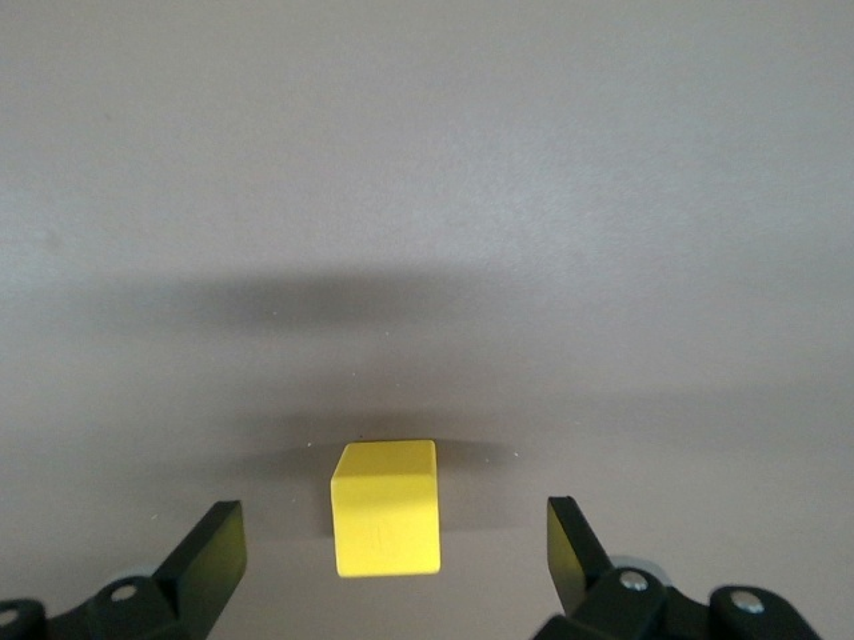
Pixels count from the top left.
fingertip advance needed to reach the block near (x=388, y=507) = 0.083 metres
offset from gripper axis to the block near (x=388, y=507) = left by 0.009 metres, down by 0.040 metres
